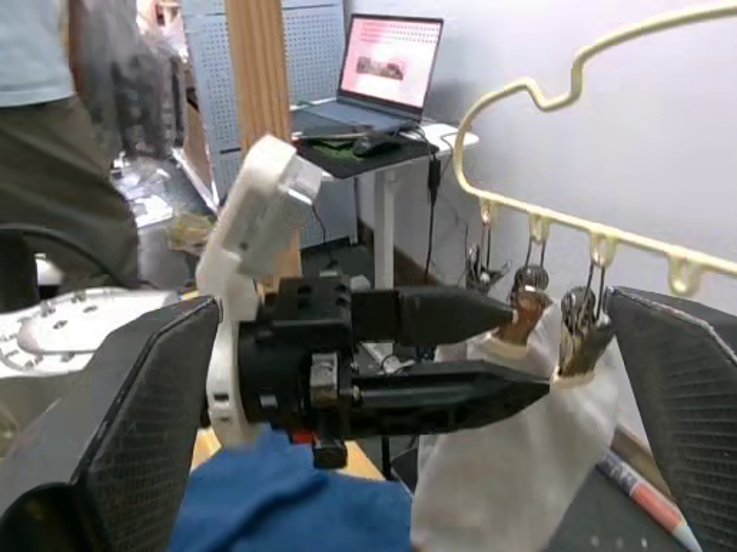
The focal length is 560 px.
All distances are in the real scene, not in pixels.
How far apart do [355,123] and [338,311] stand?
1113 mm

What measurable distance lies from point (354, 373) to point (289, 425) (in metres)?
0.030

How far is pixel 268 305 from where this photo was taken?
0.211m

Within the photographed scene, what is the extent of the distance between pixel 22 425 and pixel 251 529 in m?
0.200

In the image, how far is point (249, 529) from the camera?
0.368m

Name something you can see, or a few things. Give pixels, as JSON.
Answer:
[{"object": "light grey sock", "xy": [517, 474]}]

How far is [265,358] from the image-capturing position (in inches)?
7.64

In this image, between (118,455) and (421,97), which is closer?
(118,455)

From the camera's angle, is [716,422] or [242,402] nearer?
[716,422]

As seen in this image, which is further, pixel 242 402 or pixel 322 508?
pixel 322 508

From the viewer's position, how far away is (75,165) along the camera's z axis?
92.6cm

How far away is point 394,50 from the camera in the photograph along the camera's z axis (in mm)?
1297

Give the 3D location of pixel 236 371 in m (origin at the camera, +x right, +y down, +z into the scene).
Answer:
(-0.045, 0.033, 0.193)

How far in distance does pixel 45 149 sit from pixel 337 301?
90.2 cm

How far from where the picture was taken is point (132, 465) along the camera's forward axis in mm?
69

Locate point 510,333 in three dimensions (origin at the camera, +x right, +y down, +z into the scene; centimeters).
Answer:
(5.7, 2.4, 22.9)

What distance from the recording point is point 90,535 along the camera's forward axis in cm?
6.4

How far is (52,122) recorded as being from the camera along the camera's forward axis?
91.0 cm
